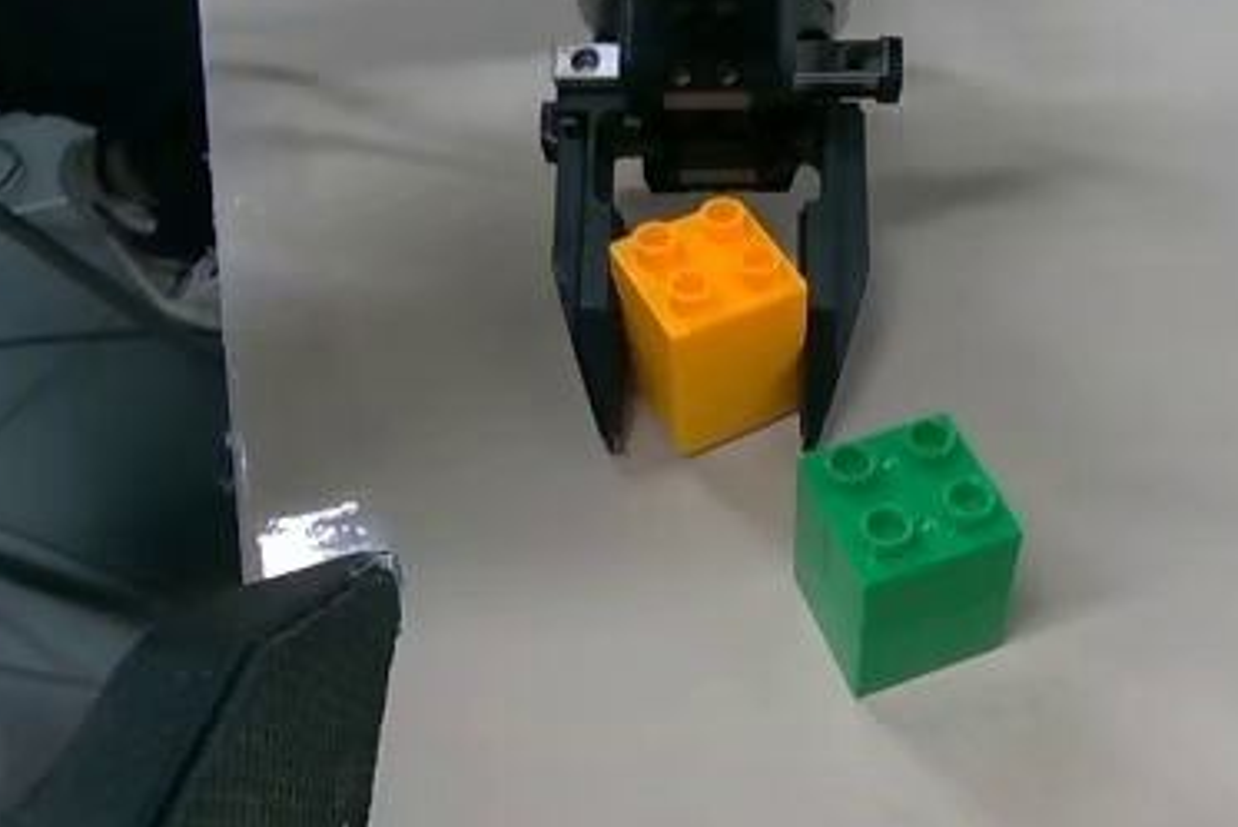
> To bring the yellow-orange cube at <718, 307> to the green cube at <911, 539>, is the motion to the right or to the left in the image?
right
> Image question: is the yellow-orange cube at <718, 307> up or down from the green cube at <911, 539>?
up
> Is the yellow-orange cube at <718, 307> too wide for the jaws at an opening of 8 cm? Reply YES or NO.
NO.
